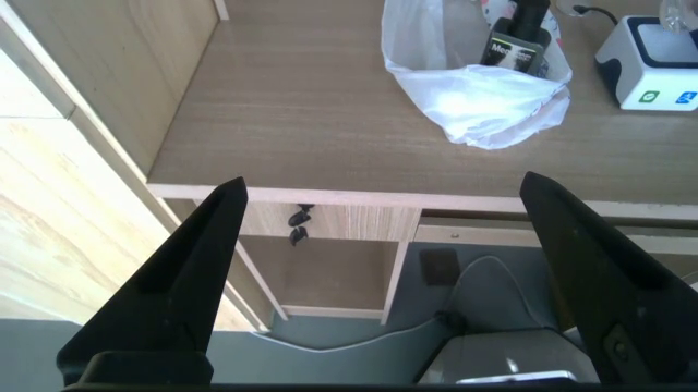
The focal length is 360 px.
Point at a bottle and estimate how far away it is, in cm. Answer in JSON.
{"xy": [517, 41], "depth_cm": 38.5}
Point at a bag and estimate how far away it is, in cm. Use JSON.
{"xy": [491, 103], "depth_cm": 38.6}
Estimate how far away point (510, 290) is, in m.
1.05
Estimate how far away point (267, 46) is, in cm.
52.8
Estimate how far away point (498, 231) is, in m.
0.49
